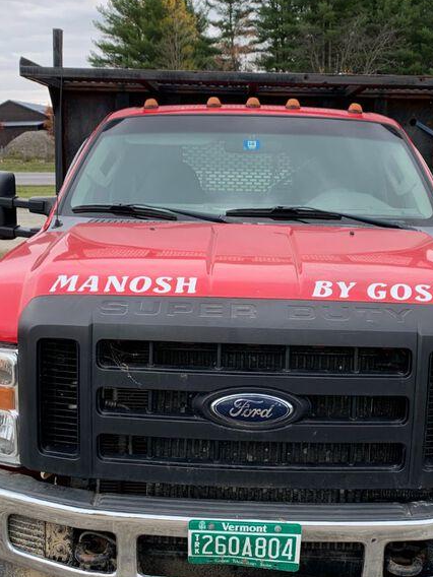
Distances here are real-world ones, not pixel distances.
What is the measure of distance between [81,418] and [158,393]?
249mm

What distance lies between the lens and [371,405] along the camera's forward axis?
7.99ft

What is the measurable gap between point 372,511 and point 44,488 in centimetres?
104

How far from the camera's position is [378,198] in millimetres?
3856

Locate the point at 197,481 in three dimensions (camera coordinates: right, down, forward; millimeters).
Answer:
(-59, 604, 2419)

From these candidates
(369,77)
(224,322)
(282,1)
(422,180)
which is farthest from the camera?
(282,1)

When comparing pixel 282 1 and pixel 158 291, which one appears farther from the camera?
pixel 282 1

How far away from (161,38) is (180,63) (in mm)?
3180

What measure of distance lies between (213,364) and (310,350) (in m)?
0.30

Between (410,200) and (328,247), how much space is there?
106 centimetres

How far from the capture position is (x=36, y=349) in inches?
95.0

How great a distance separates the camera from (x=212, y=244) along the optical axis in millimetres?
2958

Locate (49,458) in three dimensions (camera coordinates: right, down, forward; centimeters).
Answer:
(-53, 54, 247)

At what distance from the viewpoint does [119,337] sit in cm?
235

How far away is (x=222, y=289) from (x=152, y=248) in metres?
0.51

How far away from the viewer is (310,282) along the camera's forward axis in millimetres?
2514

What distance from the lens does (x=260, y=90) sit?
5.49 m

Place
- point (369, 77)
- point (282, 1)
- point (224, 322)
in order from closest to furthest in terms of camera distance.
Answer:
point (224, 322), point (369, 77), point (282, 1)

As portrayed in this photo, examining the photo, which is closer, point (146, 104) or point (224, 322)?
point (224, 322)

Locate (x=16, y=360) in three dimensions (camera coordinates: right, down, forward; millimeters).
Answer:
(-633, 228, 2473)

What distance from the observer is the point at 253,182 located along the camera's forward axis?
388 centimetres

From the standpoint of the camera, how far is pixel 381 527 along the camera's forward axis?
2.31 m

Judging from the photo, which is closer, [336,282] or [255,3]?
[336,282]
